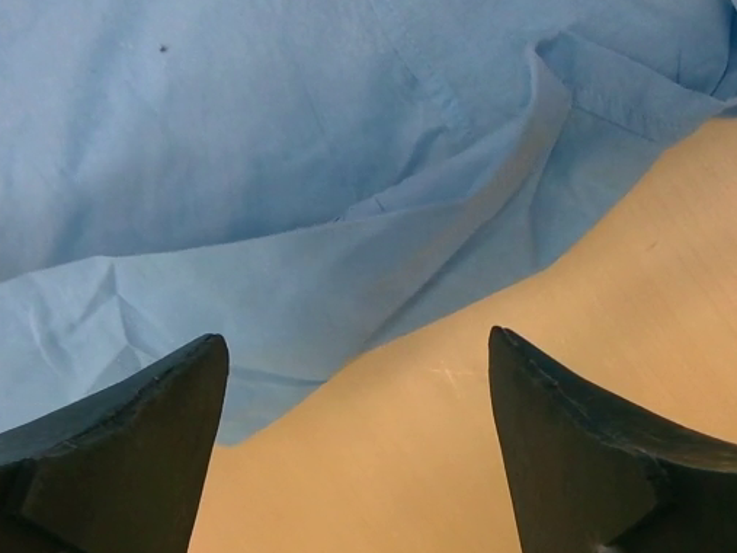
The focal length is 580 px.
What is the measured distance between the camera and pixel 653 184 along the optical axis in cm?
20.8

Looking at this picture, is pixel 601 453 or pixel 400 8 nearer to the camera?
pixel 601 453

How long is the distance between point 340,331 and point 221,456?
0.141 m

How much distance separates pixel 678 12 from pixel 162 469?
194mm

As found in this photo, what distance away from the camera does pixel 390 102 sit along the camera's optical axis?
0.220 metres

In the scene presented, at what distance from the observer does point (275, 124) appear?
243 mm

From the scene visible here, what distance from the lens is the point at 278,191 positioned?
10.01 inches

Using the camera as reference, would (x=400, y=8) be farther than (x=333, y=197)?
No

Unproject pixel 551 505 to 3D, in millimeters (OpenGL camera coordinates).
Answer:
(31, -39, -96)

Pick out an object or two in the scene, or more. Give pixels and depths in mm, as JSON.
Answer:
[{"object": "table", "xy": [635, 281], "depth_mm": 222}]

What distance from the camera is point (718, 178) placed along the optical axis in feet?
0.654

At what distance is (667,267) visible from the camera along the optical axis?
0.216 m

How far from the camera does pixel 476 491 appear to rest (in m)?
0.287

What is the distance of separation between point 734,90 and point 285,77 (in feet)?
0.529

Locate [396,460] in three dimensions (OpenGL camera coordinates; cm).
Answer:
(1.4, -9.6, -30.0)

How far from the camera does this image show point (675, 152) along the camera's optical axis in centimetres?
20.1

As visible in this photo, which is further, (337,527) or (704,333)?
(337,527)

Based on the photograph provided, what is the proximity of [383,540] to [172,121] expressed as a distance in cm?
24.9
